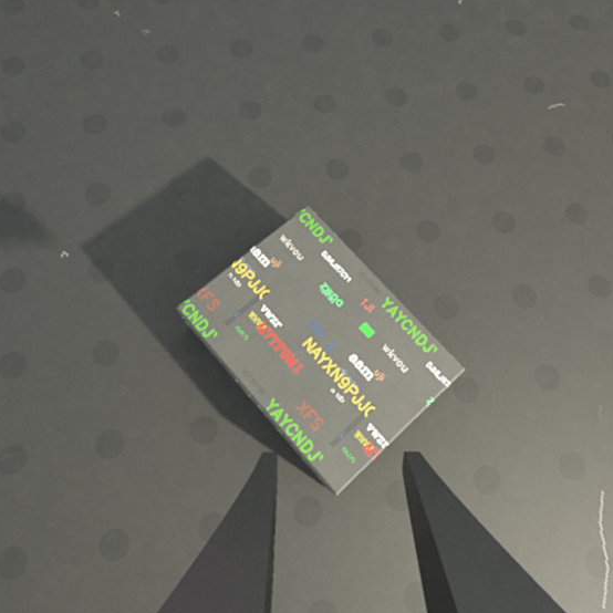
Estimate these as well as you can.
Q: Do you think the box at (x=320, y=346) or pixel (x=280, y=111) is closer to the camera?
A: the box at (x=320, y=346)
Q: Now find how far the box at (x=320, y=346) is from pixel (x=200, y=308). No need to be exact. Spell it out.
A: two inches
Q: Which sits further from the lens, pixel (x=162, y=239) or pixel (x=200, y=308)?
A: pixel (x=162, y=239)
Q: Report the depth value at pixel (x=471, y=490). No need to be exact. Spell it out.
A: eight inches
